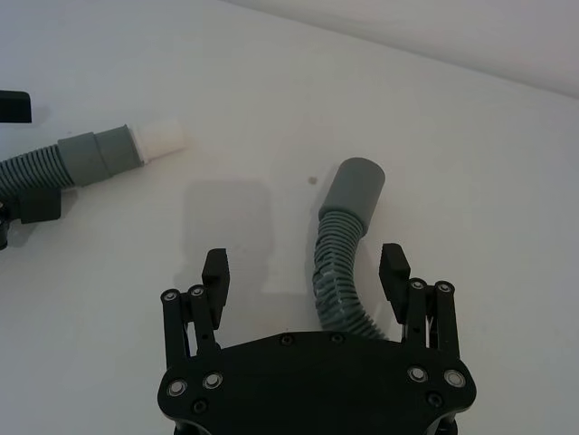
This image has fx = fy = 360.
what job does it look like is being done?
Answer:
it looks like the robot is getting ready to handle the hoses, maybe to join them together.
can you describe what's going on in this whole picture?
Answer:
a black two-fingered gripper is open over a plain white surface, with a grey ribbed hose ending in a smooth cuff in front of it. on the left, another grey hose with a white tip sits between black parts that look like a second gripper.
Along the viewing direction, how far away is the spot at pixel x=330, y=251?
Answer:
0.165 metres
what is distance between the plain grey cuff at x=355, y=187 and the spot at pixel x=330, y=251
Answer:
0.041 metres
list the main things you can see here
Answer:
black gripper, two grey ribbed hoses, white tip, more black parts at the left, white surface
